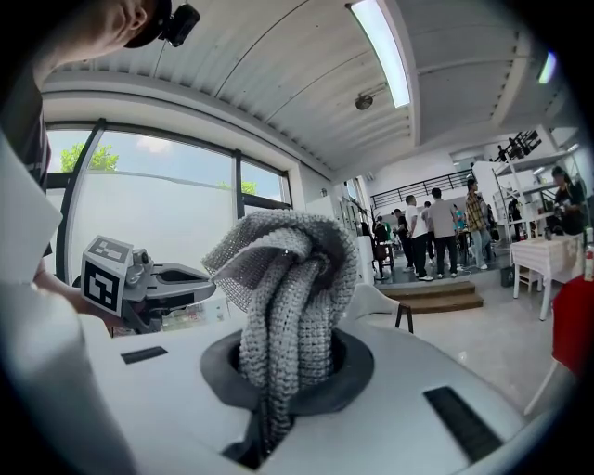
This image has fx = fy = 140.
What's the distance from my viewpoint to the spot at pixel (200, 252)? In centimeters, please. 120.5 cm
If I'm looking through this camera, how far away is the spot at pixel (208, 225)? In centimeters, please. 128.5 cm
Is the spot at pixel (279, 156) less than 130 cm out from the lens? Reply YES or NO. NO
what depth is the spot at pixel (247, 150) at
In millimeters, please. 1632 mm
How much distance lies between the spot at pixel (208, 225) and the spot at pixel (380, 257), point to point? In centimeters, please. 303.4 cm
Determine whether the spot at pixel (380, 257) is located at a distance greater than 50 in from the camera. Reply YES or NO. YES
